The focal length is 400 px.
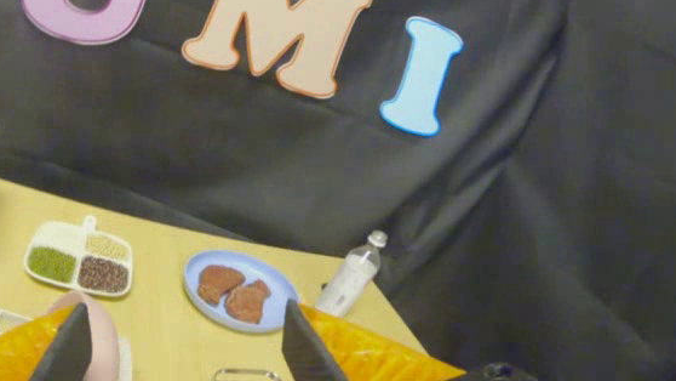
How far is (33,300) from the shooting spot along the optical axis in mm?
386

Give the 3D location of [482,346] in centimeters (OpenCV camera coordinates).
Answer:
(46.3, 50.6, 101.9)

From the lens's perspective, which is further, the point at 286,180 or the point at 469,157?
the point at 469,157

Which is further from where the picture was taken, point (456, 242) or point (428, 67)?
point (456, 242)

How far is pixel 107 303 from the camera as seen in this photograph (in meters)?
0.47

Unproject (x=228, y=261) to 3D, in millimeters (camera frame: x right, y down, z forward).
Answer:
(-189, 148, 682)

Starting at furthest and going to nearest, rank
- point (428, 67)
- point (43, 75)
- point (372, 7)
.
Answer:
1. point (428, 67)
2. point (372, 7)
3. point (43, 75)

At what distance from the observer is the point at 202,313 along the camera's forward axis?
0.55m

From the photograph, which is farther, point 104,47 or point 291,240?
point 291,240

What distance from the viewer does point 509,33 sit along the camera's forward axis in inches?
40.21

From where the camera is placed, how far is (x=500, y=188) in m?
1.15

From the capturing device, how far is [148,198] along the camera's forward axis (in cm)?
83.5

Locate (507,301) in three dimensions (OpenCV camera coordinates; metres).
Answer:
(0.510, 0.356, 1.022)

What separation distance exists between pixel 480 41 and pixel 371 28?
0.36 metres

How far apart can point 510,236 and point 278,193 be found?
69.6 cm

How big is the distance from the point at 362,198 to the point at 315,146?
0.19 m

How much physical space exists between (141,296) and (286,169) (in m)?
0.51

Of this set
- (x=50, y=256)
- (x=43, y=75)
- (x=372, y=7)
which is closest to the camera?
(x=50, y=256)

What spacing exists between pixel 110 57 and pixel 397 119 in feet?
2.27

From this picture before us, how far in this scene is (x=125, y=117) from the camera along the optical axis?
73.4 centimetres

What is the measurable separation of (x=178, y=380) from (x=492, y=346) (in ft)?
2.97

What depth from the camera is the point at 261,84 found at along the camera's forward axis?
2.692 ft

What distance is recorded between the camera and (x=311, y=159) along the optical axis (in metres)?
0.94
